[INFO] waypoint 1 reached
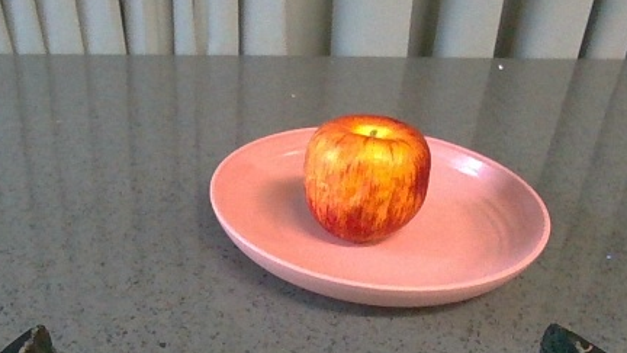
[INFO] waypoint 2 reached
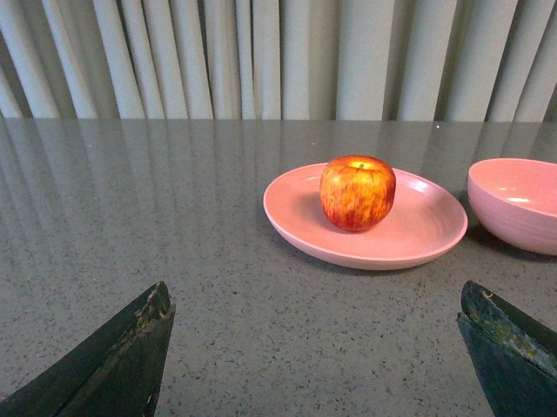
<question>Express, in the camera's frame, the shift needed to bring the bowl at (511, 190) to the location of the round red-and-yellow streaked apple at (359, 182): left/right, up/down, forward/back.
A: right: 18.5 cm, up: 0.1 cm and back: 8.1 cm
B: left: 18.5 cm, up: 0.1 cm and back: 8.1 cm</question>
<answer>B: left: 18.5 cm, up: 0.1 cm and back: 8.1 cm</answer>
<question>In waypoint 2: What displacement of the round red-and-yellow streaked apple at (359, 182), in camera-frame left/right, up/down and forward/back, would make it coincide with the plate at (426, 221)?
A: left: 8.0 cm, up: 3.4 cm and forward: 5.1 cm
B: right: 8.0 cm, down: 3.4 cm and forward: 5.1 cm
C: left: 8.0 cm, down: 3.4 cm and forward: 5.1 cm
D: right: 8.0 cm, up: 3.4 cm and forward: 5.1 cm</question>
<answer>B: right: 8.0 cm, down: 3.4 cm and forward: 5.1 cm</answer>
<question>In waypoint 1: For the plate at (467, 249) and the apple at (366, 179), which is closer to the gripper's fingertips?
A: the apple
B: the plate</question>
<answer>A: the apple</answer>
